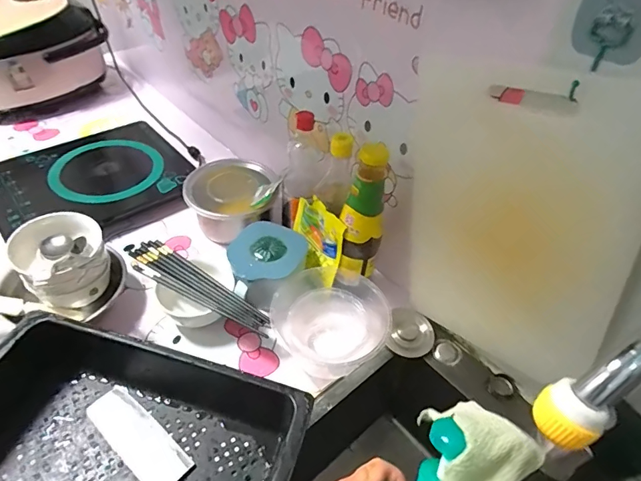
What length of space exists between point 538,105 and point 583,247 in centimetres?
16.4

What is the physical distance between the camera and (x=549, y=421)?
1.097 feet

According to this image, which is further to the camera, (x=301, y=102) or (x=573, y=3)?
(x=301, y=102)

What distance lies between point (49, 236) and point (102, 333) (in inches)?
7.92

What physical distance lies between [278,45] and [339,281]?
0.400 m

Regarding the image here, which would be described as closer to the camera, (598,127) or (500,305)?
(598,127)

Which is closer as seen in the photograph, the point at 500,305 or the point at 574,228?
the point at 574,228

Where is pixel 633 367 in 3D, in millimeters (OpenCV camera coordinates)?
(226, 91, 316)

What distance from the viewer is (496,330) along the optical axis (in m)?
0.595

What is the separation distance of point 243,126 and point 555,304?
961mm

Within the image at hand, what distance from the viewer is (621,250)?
439mm

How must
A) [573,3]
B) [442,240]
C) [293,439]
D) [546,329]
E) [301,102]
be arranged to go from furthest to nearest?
[301,102] → [442,240] → [546,329] → [293,439] → [573,3]

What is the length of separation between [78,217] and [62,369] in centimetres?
22.3

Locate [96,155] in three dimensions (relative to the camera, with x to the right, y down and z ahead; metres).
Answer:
(-0.441, -0.166, 0.862)

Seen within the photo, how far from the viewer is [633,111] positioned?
376mm

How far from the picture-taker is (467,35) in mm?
462

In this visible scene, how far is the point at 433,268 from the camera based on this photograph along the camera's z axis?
640 mm

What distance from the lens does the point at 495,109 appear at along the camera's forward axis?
48.1cm

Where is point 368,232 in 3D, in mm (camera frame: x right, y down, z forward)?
(67, -12, 619)

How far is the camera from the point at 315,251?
71.5cm

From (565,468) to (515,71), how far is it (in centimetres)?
44.5

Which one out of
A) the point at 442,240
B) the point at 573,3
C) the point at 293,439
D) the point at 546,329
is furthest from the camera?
the point at 442,240

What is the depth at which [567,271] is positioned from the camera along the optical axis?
0.505 meters
